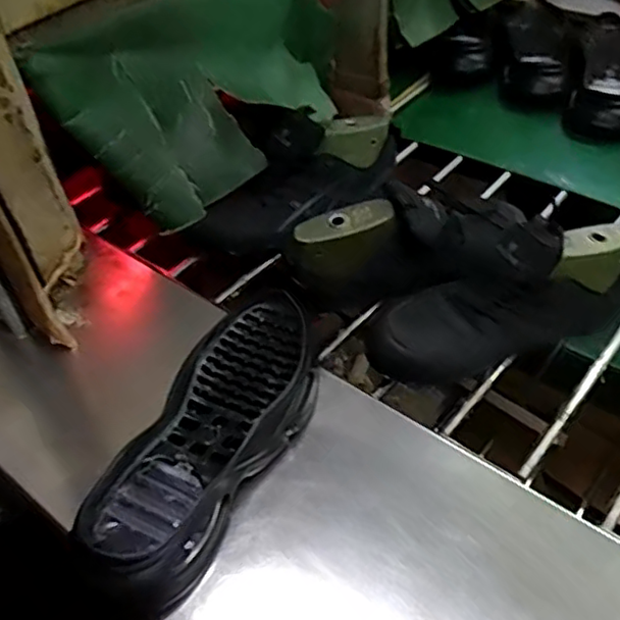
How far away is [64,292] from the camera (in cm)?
65.2

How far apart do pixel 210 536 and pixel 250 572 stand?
0.121ft

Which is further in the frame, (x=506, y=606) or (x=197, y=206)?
(x=197, y=206)

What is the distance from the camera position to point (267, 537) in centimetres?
47.4

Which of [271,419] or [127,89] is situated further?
[127,89]

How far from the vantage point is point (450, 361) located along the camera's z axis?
0.587 metres

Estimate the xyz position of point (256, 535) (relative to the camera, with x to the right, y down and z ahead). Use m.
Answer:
(-0.039, 0.164, 0.476)

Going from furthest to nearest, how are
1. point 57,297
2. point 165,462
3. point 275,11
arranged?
1. point 275,11
2. point 57,297
3. point 165,462

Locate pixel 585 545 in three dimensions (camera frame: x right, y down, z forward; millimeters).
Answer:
(192, 163, 454)

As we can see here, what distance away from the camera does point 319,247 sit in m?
0.603

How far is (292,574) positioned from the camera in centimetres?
45.4

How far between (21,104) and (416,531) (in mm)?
471

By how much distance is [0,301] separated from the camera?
2.001 feet

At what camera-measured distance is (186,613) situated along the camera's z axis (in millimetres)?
438

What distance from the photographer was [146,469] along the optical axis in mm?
487

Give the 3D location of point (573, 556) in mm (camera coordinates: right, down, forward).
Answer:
(182, 170, 451)

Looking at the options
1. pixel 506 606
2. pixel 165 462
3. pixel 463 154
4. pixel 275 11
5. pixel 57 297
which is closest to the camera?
pixel 506 606

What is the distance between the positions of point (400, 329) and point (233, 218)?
24.5 centimetres

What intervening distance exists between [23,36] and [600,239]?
1.716ft

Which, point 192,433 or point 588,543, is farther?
point 192,433

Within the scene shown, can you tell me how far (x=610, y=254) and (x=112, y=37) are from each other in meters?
0.501

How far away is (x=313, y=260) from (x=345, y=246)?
0.033 metres

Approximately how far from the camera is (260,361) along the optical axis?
0.571m
